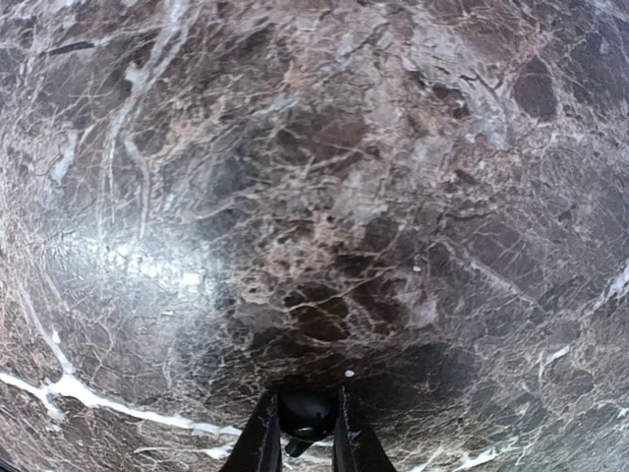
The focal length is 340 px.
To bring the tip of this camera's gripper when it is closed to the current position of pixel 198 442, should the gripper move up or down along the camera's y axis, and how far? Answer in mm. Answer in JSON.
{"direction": "down", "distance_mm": 21}

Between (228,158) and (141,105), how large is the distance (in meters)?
0.03

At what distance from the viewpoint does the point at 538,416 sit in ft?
0.33

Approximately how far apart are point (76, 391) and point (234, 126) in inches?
4.38

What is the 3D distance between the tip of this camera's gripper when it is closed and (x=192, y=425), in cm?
4.1

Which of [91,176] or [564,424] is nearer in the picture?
[91,176]

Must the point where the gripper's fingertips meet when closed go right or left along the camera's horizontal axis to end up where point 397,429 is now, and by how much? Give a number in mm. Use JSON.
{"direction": "right", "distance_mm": 31}

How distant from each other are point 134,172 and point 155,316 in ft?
0.13

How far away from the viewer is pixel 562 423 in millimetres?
102

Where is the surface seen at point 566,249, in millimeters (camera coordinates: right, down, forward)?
(79, 4, 81)

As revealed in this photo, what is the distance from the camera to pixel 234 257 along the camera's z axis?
82 mm

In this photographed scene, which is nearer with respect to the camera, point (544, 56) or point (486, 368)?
point (544, 56)

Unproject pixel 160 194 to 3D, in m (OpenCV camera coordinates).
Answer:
(-0.036, -0.011, 0.078)

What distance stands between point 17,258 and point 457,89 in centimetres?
14.0

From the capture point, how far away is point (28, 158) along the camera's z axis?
75 mm

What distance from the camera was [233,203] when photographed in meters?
0.08

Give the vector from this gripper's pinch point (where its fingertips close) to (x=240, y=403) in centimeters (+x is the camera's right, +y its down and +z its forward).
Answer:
(-2.1, 0.0, 0.1)

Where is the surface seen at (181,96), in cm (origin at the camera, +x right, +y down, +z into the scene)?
(-2.9, -3.3, 7.2)

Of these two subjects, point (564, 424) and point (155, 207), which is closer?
point (155, 207)

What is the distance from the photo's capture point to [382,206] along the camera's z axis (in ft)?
0.26

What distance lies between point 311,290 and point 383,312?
0.02 metres

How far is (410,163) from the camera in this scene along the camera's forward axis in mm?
76

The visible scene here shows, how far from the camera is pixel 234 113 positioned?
7.3 cm

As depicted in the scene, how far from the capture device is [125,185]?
7.7 centimetres

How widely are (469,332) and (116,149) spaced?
0.358 ft
